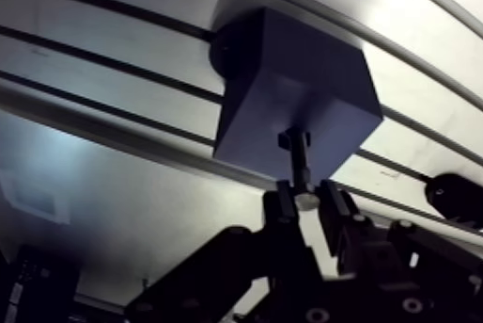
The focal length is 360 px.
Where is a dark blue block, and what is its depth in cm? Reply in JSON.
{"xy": [299, 84], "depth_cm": 17.4}
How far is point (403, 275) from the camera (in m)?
0.095
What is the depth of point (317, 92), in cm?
17.7
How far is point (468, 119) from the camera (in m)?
0.262
